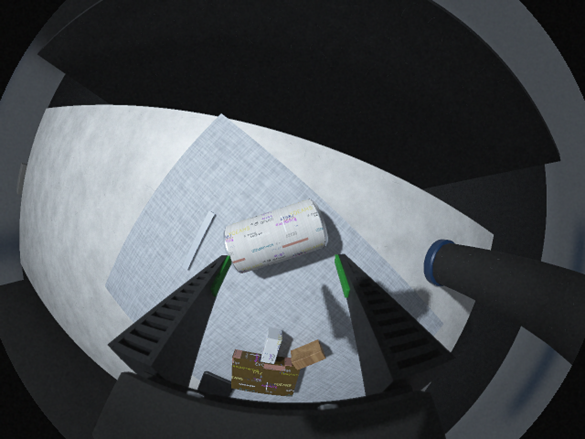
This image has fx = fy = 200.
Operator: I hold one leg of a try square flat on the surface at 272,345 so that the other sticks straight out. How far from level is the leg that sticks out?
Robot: about 90°
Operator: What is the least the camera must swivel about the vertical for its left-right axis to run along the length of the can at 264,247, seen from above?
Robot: about 18°
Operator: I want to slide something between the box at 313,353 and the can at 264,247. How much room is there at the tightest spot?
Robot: about 16 cm
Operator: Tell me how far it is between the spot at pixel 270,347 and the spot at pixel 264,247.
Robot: about 16 cm
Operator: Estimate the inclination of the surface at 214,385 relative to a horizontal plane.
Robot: about 0°
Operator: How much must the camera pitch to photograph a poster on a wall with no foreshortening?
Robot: about 87°
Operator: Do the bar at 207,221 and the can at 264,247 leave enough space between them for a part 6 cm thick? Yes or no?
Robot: no
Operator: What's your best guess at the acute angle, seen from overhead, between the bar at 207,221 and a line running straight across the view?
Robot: about 60°
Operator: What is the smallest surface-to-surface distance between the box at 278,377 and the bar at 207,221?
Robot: about 16 cm
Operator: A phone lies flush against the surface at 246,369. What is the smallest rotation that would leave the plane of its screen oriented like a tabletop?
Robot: about 0°
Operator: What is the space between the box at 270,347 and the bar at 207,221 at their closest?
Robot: about 16 cm
